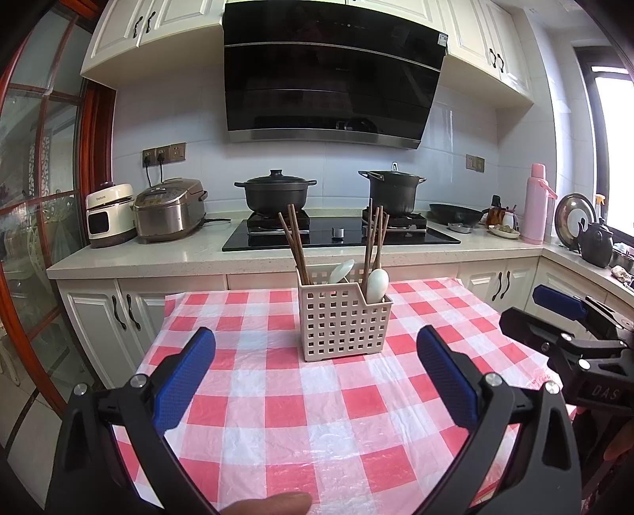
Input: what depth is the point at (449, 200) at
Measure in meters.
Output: about 1.283 m
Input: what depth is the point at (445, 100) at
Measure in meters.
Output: about 1.069 m
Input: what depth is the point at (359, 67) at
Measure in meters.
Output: about 0.743 m
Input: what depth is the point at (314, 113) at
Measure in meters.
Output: about 0.899 m
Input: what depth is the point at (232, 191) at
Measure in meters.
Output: about 1.101 m
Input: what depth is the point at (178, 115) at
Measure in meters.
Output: about 0.914 m
